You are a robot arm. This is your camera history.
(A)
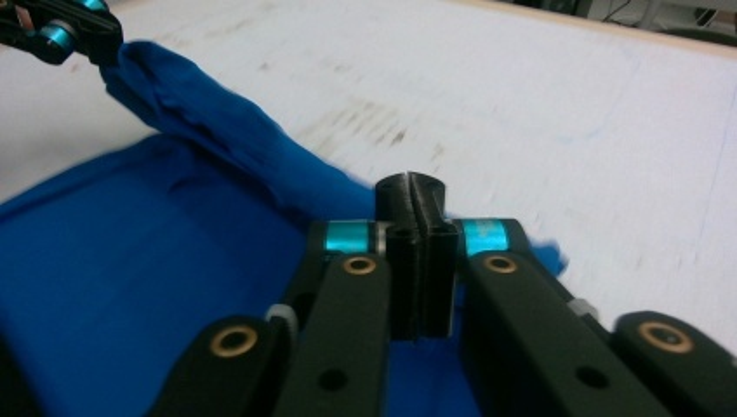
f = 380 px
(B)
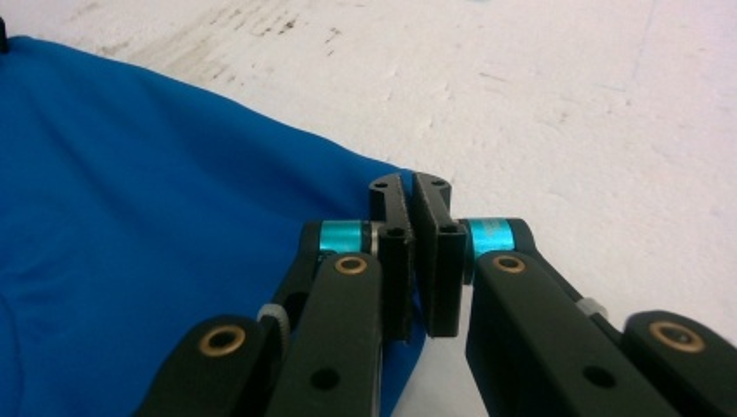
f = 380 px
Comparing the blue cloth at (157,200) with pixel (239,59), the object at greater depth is pixel (239,59).
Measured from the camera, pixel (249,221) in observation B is 5.9 inches away.
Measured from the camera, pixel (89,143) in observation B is 7.2 inches away.
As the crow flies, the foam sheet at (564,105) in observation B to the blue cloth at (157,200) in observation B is 7.3 inches.
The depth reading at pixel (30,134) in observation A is 12.3 inches.
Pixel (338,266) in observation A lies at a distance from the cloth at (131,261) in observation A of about 7.7 inches.
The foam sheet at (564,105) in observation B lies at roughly 6.7 inches from the camera.
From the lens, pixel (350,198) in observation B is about 5.8 inches away.
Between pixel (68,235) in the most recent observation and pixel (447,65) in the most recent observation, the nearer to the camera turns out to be pixel (68,235) in the most recent observation.
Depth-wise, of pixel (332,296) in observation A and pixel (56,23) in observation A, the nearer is pixel (332,296) in observation A.
